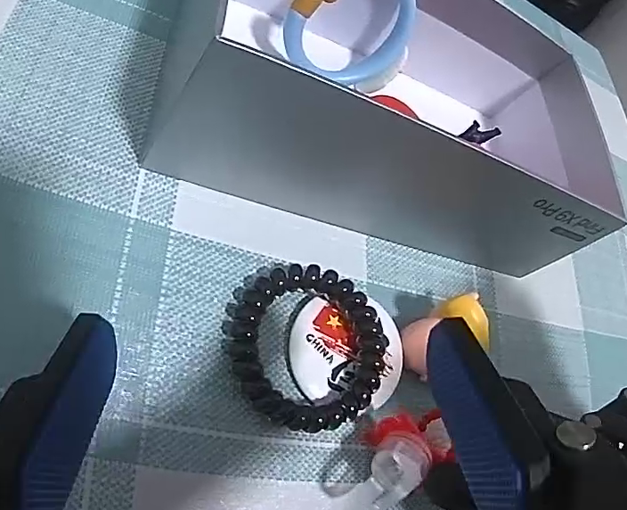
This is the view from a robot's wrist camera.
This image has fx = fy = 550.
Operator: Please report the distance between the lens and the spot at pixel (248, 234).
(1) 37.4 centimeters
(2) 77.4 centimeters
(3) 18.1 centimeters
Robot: (3)
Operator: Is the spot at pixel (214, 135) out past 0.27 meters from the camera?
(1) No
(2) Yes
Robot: (1)
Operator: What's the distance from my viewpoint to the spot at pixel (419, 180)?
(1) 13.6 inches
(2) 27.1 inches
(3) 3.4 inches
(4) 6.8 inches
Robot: (4)
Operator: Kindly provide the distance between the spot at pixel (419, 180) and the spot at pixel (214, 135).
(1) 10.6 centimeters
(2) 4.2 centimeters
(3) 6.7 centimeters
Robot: (3)
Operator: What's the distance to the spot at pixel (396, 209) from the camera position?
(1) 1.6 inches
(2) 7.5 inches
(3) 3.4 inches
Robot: (2)
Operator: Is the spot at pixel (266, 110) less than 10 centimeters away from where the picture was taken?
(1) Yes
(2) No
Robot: (2)
